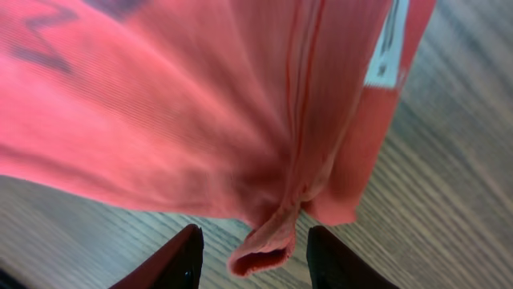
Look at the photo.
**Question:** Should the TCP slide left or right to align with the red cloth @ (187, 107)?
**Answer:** Left

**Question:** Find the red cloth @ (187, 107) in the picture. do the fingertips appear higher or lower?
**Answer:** Lower

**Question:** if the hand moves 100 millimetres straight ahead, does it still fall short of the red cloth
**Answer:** No

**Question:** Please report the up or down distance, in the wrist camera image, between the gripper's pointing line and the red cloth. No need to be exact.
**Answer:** 33 millimetres up

